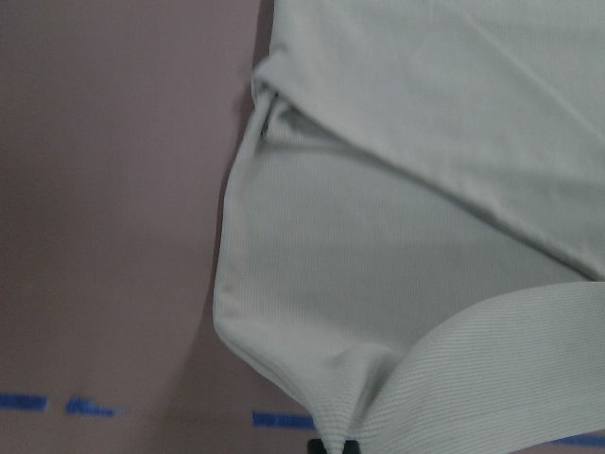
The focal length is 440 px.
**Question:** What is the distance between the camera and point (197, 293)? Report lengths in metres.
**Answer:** 0.334

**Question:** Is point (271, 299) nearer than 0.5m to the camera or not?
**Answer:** yep

